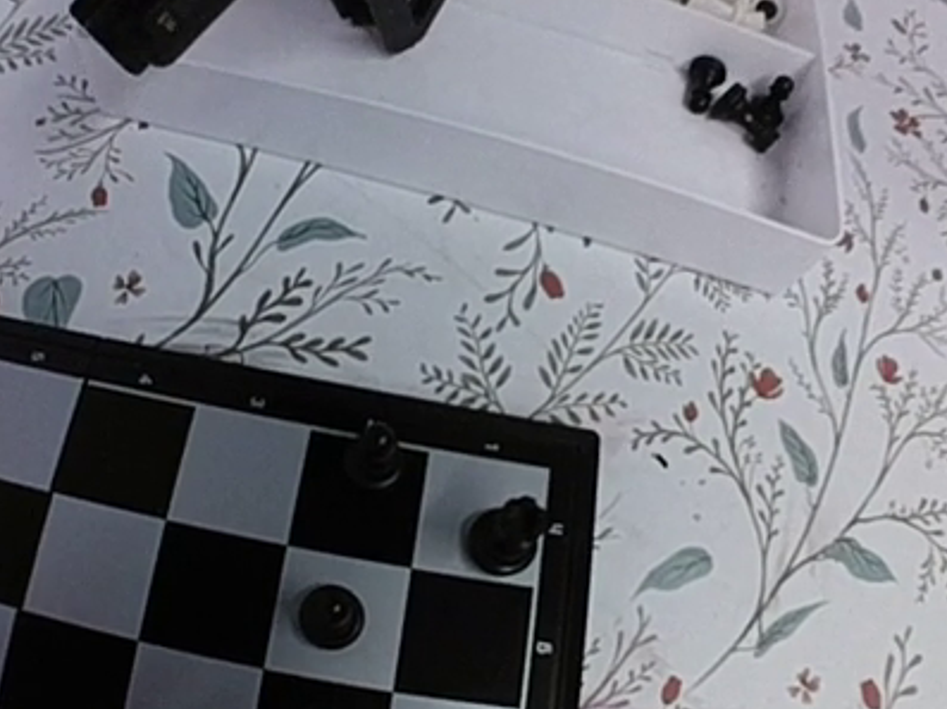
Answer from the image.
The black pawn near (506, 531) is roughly 0.017 meters across.
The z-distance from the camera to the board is 0.180 meters.
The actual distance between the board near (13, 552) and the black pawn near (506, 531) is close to 0.125 meters.
